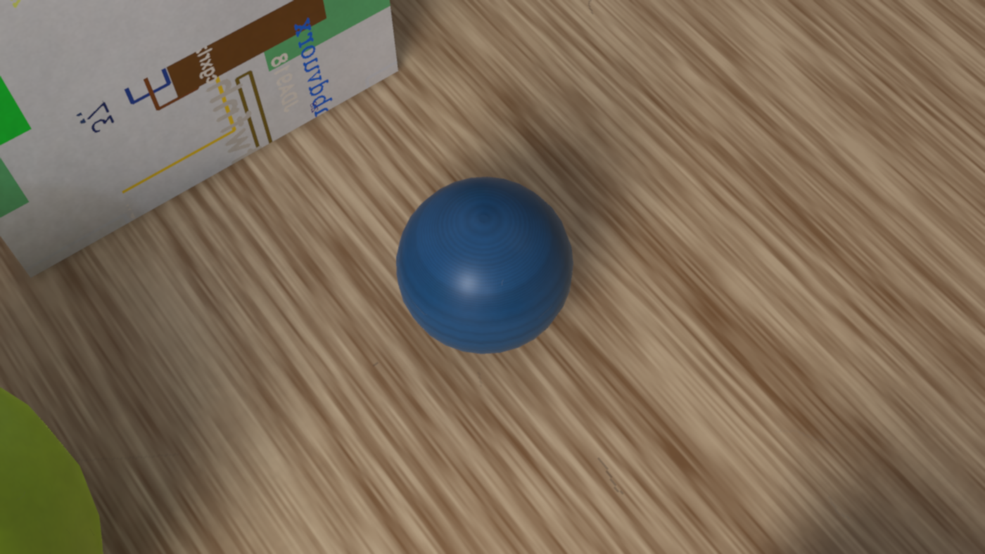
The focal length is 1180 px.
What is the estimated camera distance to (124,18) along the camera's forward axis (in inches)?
8.10

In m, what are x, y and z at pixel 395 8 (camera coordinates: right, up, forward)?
(-0.023, 0.063, 0.277)

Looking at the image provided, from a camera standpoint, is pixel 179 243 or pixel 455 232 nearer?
pixel 455 232

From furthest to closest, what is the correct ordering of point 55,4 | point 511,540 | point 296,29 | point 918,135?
point 918,135
point 296,29
point 511,540
point 55,4

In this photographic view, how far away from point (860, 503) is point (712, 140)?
8.5cm

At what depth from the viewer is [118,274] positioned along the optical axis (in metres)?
0.24

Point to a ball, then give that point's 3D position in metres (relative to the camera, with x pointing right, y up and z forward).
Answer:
(484, 265), at (-0.001, 0.002, 0.207)

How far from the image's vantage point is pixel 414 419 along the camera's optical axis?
0.744 ft

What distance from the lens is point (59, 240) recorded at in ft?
0.78

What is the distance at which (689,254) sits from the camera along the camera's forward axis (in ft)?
0.80

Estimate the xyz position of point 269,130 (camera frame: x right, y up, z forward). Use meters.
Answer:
(-0.048, 0.032, 0.254)

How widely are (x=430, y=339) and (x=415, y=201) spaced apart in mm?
33

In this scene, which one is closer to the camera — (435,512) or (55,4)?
(55,4)

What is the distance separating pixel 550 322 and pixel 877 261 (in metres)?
0.07

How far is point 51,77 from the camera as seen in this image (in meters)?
0.21

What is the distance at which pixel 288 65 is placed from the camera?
242 millimetres

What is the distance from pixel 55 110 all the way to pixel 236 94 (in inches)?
1.52

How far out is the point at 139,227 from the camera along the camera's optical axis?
24.8 cm
